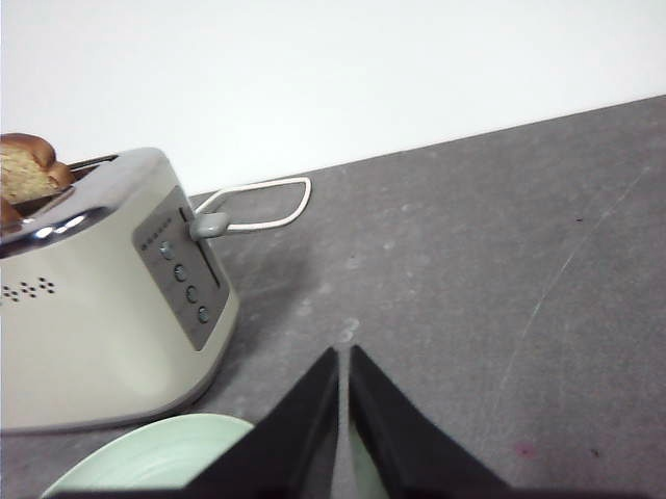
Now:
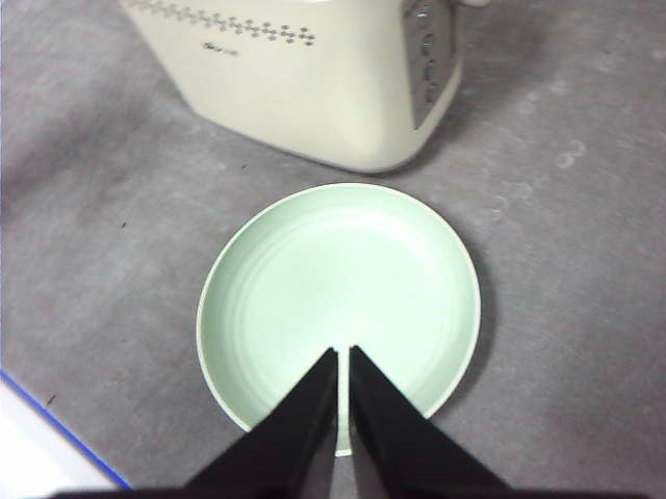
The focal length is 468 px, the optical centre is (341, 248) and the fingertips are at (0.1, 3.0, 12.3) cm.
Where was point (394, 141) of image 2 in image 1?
[179, 368]
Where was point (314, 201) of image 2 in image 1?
[104, 463]
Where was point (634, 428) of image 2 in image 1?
out of view
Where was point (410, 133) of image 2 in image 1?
[194, 356]
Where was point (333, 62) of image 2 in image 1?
[83, 306]
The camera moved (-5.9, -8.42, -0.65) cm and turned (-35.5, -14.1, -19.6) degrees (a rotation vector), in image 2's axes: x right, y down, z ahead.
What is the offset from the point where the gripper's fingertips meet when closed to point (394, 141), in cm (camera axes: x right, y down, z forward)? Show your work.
Same point in image 1: (179, 368)
Lens distortion: small
Without the rotation = (179, 368) rotated by (35.5, 14.1, 19.6) degrees = (316, 29)
Disparity in y = 29 - 141 = -112 px
Pixels from centre = 29 - 248 = -219 px
Depth = (focal length * move down - pixels from centre * move ahead) / disparity = (468 * (-8.42) - (-219) * (-0.65)) / (-112) = (-3940.56 - 142.35) / (-112) = -4082.91 / (-112) = 36.5 cm
Right of the camera = (x - centre x) * depth / focal length = (394 - 341) * 36.5 / 468 = 4.1 cm
Down from the camera = (y - centre y) * depth / focal length = (141 - 248) * 36.5 / 468 = -8.3 cm
Offset = (right, down, depth) - fingertips = (4.1, -8.3, 36.5) - (0.1, 3.0, 12.3) = (4.0, -11.3, 24.2) cm
If I closed now, would that point be between the fingertips? no
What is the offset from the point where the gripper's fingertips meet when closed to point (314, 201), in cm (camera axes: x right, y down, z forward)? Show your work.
Same point in image 1: (104, 463)
Lens distortion: small
Without the rotation = (104, 463) rotated by (35.5, 14.1, 19.6) degrees = (238, 95)
Disparity in y = 95 - 201 = -106 px
Pixels from centre = 95 - 248 = -153 px
Depth = (focal length * move down - pixels from centre * move ahead) / disparity = (468 * (-8.42) - (-153) * (-0.65)) / (-106) = (-3940.56 - 99.45) / (-106) = -4040.01 / (-106) = 38.1 cm
Right of the camera = (x - centre x) * depth / focal length = (314 - 341) * 38.1 / 468 = -2.2 cm
Down from the camera = (y - centre y) * depth / focal length = (201 - 248) * 38.1 / 468 = -3.8 cm
Offset = (right, down, depth) - fingertips = (-2.2, -3.8, 38.1) - (0.1, 3.0, 12.3) = (-2.3, -6.8, 25.8) cm
If I closed now, would that point be between the fingertips? no
